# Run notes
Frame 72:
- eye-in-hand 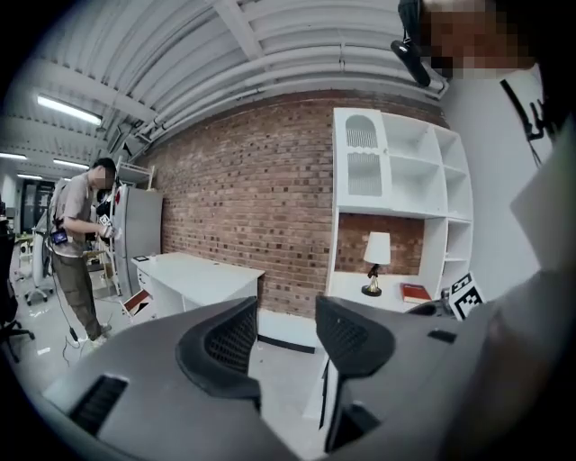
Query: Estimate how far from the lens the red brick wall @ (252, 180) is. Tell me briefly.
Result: Looks like 117.4 centimetres.
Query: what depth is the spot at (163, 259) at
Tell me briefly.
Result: Roughly 111.7 centimetres from the viewpoint.
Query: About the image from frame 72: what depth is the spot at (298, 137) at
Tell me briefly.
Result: It's roughly 106.3 centimetres from the lens.
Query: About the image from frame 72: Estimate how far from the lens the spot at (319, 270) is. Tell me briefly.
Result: The depth is 103.8 centimetres.
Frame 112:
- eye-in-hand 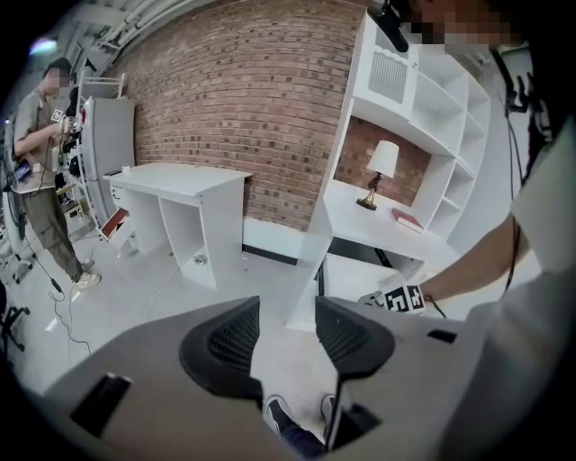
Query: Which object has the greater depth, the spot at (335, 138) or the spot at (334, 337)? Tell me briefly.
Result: The spot at (335, 138) is further.
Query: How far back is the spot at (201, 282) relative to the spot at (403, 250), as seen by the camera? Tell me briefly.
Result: Roughly 52.4 centimetres farther from the camera.
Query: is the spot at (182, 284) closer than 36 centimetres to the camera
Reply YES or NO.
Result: NO.
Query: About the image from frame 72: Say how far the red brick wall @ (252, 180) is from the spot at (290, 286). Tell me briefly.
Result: My estimate is 99.1 centimetres.
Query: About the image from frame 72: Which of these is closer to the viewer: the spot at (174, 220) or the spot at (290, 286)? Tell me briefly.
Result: I'd say the spot at (290, 286).
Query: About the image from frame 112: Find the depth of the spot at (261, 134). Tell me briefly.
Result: About 83.7 centimetres from the camera.
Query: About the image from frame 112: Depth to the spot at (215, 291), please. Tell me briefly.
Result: Depth: 90.4 centimetres.
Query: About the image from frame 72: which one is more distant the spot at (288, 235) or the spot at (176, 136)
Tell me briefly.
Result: The spot at (176, 136) is deeper.
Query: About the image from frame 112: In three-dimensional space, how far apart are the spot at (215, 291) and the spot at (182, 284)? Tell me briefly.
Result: roughly 27.9 centimetres
